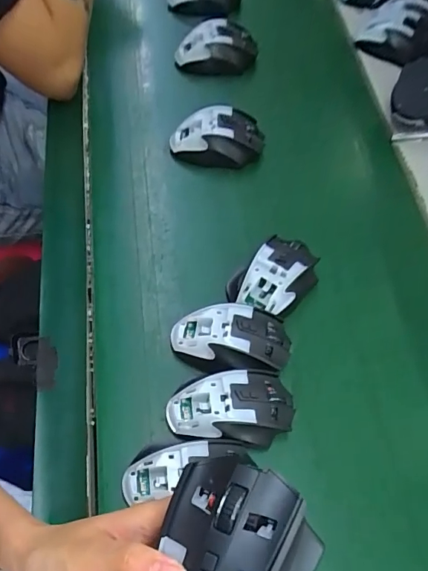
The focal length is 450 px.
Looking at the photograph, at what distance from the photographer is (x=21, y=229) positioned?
0.87 meters

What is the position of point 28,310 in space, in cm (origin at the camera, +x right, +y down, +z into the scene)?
(-27.2, 4.3, 62.2)

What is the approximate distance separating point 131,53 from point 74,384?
24.74 inches

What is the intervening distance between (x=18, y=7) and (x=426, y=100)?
51.4cm

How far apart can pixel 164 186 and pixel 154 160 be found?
53 millimetres

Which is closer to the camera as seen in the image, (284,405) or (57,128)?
(284,405)

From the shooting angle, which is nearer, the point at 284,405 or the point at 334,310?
the point at 284,405

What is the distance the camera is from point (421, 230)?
0.56 m

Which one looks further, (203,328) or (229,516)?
(203,328)

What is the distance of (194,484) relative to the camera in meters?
0.20

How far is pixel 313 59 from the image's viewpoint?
2.771 ft

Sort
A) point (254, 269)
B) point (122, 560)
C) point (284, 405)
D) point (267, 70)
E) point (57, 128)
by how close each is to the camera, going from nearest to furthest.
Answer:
1. point (122, 560)
2. point (284, 405)
3. point (254, 269)
4. point (57, 128)
5. point (267, 70)

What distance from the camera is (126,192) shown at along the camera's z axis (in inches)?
23.82

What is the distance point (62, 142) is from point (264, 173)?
288mm

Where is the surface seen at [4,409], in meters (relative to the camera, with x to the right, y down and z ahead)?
(-0.283, 0.167, 0.537)

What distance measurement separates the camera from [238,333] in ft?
1.45

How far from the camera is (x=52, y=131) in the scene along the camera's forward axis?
0.70 m

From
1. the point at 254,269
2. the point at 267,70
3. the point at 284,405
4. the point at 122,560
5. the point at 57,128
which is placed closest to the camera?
the point at 122,560

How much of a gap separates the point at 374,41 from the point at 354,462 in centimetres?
61.8

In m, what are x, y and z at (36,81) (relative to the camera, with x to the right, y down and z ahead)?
(-0.251, -0.259, 0.666)

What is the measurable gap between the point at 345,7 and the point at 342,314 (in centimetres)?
57.3

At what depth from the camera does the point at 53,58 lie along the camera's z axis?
616 mm

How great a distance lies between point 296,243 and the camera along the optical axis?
53.8 centimetres
